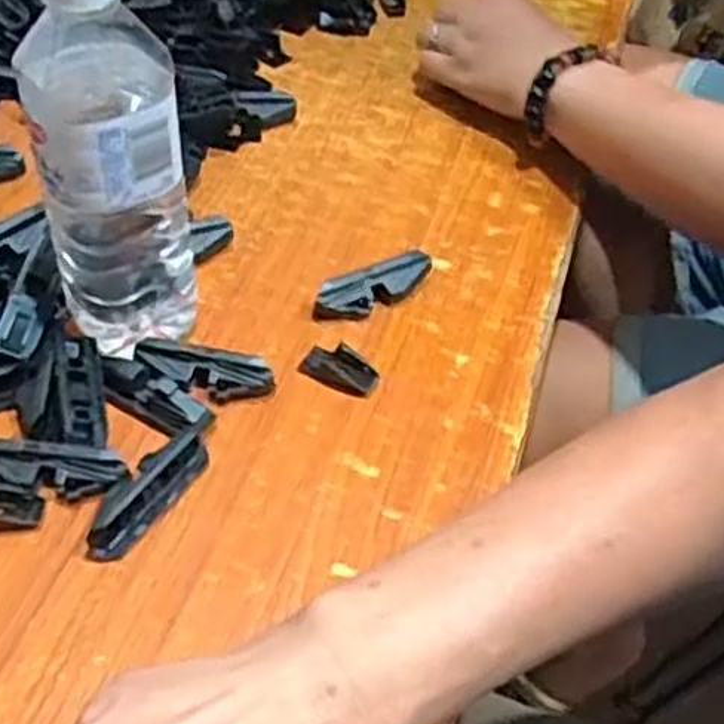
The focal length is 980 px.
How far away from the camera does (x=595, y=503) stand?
1.132ft

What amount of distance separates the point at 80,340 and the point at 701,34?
0.728m

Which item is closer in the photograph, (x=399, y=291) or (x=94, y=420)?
(x=94, y=420)

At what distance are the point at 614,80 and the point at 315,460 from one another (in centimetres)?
30.0

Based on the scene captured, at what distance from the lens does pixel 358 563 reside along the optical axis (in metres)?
0.448

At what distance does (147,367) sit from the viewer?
50.2 centimetres

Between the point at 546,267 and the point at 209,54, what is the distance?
0.291 metres

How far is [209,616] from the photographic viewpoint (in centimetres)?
42.7

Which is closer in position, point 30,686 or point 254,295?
point 30,686

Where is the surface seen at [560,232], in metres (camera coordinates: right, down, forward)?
(0.124, -0.082, 0.616)

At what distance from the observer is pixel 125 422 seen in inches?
19.59

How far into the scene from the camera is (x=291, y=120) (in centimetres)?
68.2

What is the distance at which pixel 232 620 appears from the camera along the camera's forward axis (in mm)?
427

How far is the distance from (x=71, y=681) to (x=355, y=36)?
0.544m

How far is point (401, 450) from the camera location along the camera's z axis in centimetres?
49.2

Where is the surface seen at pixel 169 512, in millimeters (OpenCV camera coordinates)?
(-89, 70, 459)

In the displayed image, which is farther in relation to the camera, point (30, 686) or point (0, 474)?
point (0, 474)

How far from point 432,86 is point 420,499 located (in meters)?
0.361

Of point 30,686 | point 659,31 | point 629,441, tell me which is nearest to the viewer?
point 629,441

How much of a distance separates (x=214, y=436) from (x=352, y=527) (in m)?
0.084

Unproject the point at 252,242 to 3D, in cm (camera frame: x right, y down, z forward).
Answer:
(-6.6, -7.3, 59.6)

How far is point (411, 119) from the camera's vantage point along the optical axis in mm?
696

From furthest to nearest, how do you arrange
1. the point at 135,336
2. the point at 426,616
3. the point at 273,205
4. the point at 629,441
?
the point at 273,205 → the point at 135,336 → the point at 629,441 → the point at 426,616
